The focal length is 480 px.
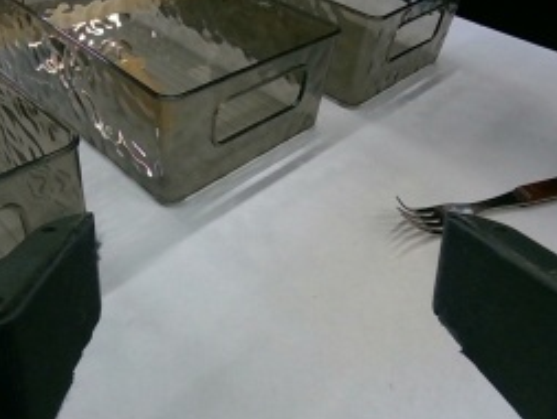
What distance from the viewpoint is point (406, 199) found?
1.066 ft

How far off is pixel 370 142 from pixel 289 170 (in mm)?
77

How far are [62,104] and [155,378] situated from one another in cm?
20.9

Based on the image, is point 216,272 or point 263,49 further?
point 263,49

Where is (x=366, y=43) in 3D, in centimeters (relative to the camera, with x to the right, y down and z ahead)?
(6.4, -12.3, 36.1)

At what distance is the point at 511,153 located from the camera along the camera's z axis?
38.2 centimetres

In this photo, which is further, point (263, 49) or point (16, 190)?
point (263, 49)

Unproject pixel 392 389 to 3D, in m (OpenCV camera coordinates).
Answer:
(0.052, 0.082, 0.224)

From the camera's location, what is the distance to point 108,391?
201 mm

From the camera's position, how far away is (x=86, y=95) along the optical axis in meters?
0.288

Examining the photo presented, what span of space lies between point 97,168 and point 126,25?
22.1cm

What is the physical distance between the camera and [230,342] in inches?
8.95

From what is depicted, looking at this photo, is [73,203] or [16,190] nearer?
[16,190]

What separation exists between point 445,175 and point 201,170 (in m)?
0.175

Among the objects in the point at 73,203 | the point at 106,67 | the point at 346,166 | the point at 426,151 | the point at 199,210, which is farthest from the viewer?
the point at 426,151

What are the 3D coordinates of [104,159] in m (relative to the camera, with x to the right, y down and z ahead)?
(-0.117, -0.033, 0.310)

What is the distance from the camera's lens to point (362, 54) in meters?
0.367

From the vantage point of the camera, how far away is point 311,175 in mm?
329

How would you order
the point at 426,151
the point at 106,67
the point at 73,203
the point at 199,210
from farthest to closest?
1. the point at 426,151
2. the point at 199,210
3. the point at 106,67
4. the point at 73,203

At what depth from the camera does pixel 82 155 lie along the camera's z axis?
0.311 meters

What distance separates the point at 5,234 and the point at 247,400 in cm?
15.9

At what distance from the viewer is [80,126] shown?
315mm

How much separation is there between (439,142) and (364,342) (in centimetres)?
20.1
